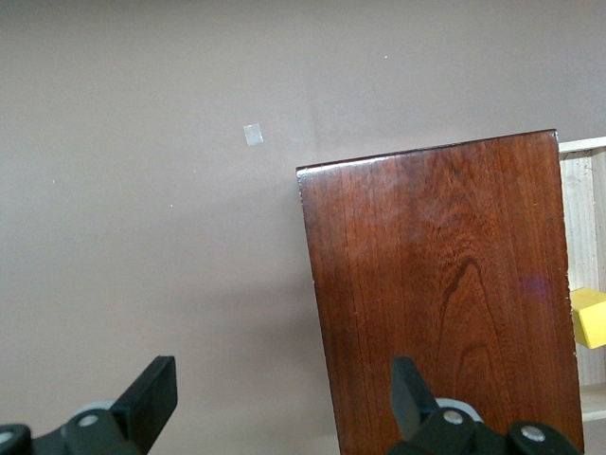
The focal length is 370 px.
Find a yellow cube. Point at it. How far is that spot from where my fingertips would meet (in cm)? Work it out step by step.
Where the fingertips would meet: at (282, 370), depth ≈ 16.4 cm
Yellow cube: at (588, 300), depth ≈ 43.3 cm
Ahead = object depth − fingertip depth = 43.3 − 16.4 = 26.9 cm
Right of the fingertips ≈ 34.7 cm
Down from the fingertips ≈ 2.0 cm
Distance = √(ahead² + right² + down²) = √(26.9² + 34.7² + 2.0²) = 44.0 cm
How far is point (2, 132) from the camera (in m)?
0.549
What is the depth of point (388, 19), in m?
0.538
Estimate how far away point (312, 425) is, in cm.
59.7
